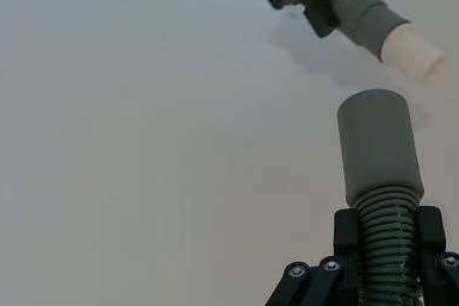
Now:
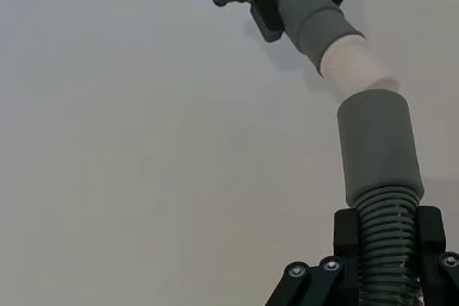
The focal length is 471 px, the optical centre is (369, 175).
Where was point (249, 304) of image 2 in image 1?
out of view
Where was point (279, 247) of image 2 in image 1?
[271, 263]
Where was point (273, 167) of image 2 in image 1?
[262, 187]
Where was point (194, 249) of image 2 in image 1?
[189, 268]
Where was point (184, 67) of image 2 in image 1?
[171, 94]
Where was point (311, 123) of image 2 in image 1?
[297, 145]
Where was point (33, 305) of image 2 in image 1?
out of view
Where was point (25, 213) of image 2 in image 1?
[18, 239]
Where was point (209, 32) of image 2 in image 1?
[195, 61]
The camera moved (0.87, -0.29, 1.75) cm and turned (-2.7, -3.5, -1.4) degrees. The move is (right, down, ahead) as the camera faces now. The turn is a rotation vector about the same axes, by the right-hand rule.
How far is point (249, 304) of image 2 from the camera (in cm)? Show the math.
In image 1: out of view, so can't triangulate
Depth ≈ 24.3 cm
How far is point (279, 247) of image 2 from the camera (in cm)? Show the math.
In image 1: (271, 263)
Lens distortion: small
Without the rotation = (271, 263) rotated by (2.7, 3.5, 1.4) degrees = (299, 237)
Shift in x = 299 - 279 = 20 px
Pixels from centre = 299 - 369 = -70 px
Depth = (focal length * move right - pixels from centre * move ahead) / shift = (471 * 0.87 - (-70) * 1.75) / 20 = (409.77 - (-122.5)) / 20 = 532.27 / 20 = 26.6 cm
